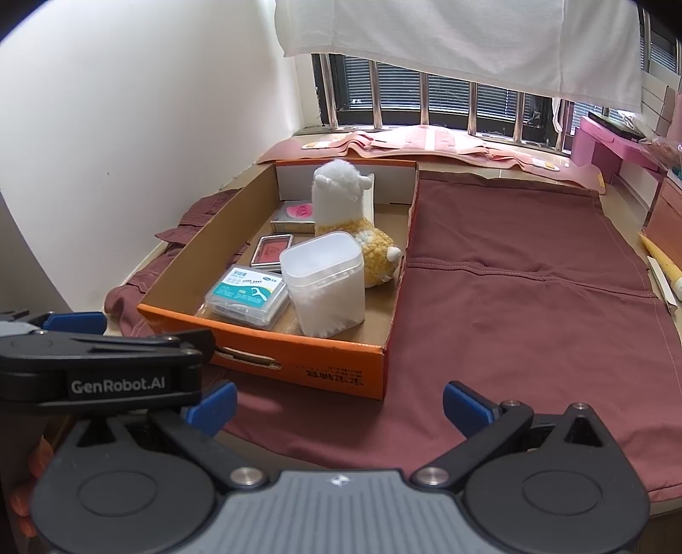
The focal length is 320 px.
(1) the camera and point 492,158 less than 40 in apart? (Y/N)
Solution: Y.
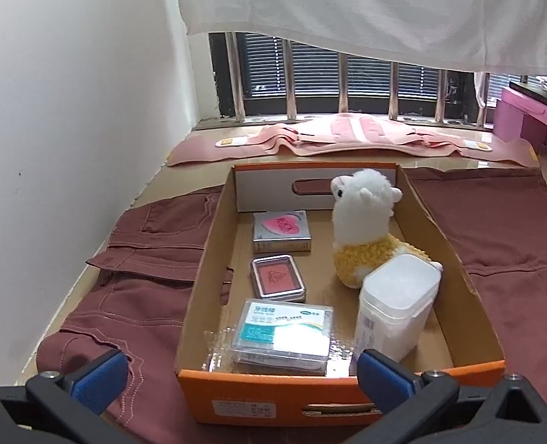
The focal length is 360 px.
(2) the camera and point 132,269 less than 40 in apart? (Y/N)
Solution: Y.
